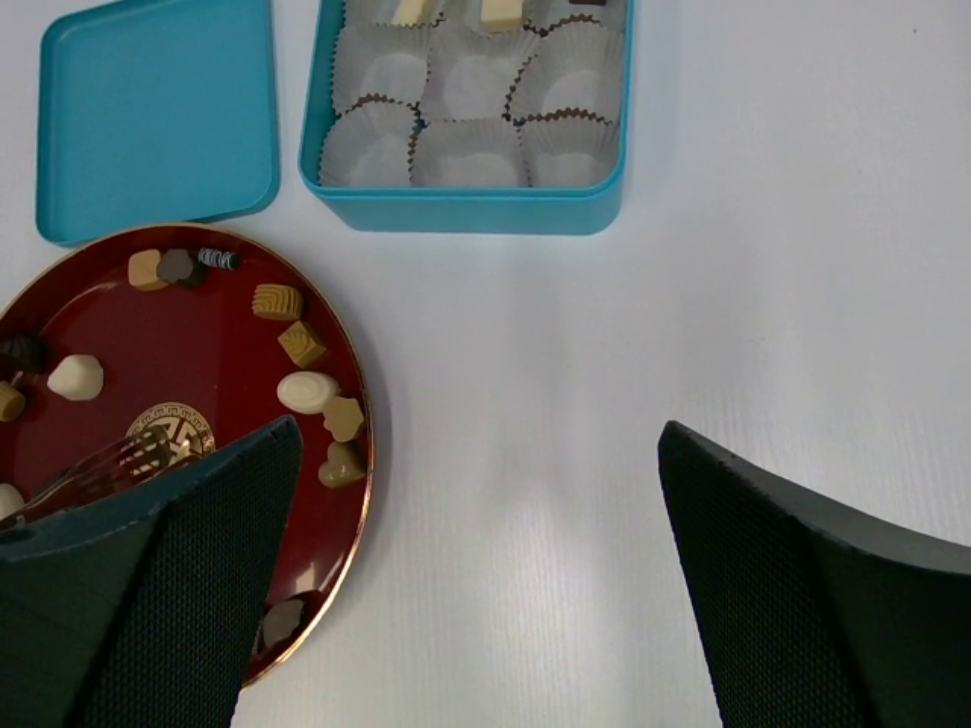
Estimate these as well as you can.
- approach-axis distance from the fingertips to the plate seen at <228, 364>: 0.165 m
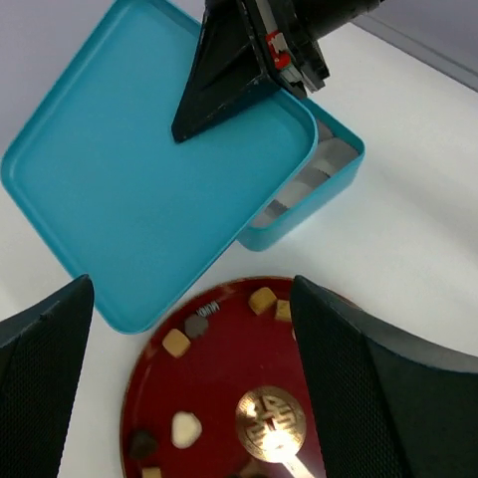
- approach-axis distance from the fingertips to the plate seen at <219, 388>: 0.063 m
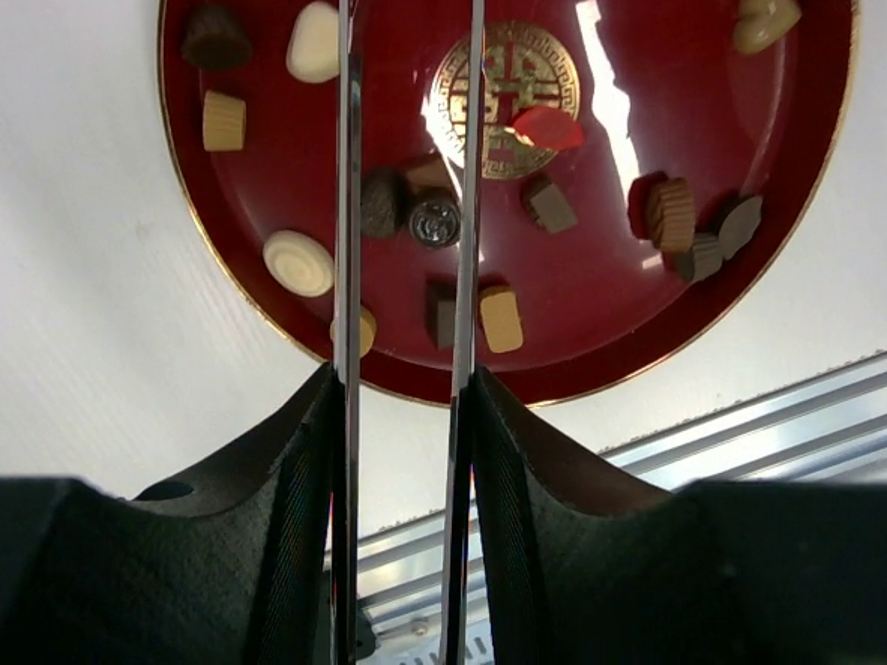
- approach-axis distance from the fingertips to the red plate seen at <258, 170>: 0.149 m
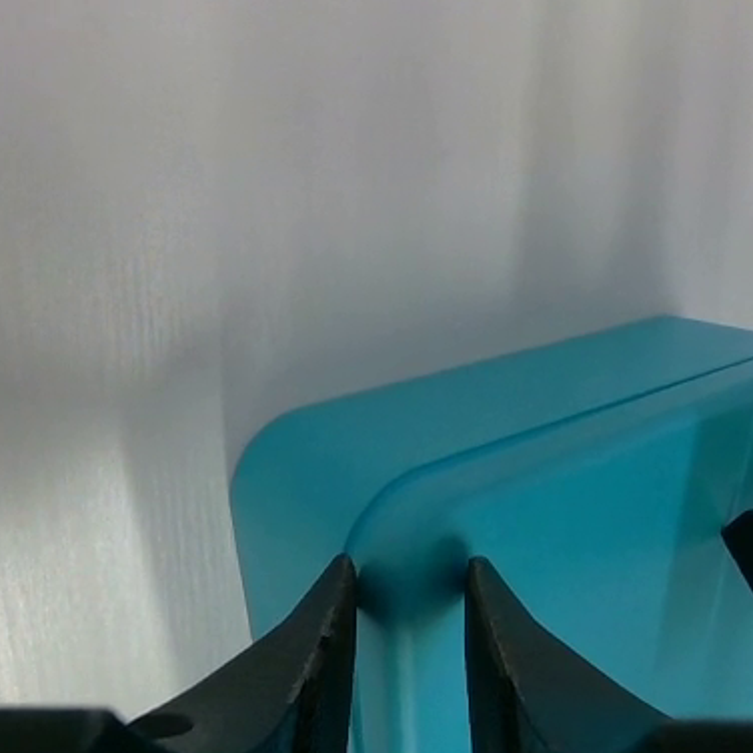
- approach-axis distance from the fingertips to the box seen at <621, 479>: 0.028 m
